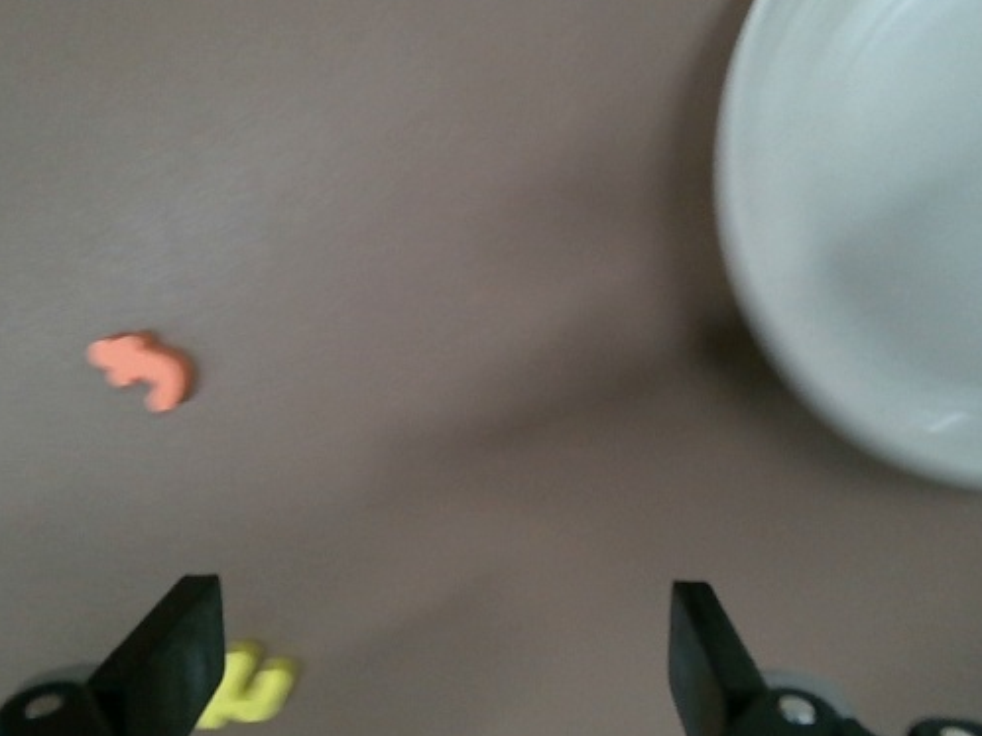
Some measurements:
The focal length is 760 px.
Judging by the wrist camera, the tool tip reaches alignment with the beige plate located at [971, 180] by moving up.
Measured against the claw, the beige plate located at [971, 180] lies right.
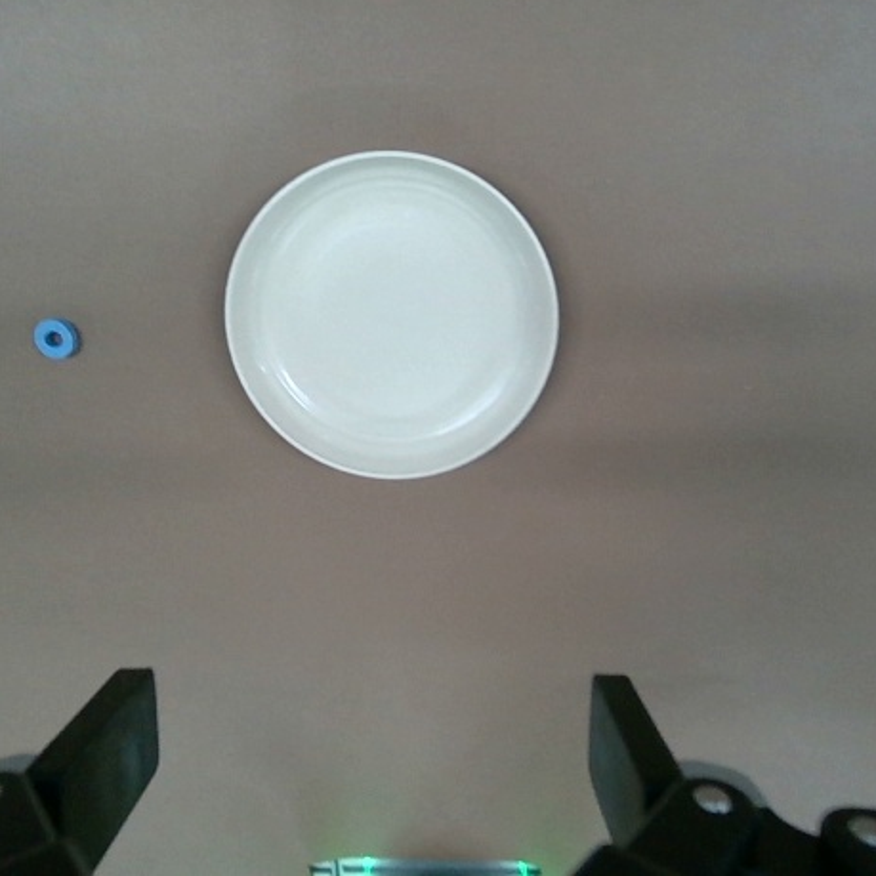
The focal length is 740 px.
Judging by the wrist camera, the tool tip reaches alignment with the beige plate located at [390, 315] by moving up.
